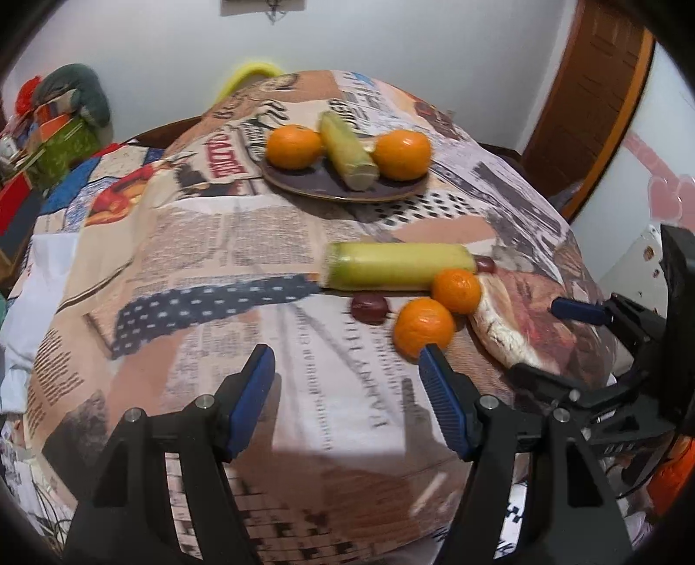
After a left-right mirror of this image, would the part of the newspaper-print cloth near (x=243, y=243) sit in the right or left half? Right.
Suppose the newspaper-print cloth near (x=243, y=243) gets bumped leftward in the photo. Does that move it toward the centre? No.
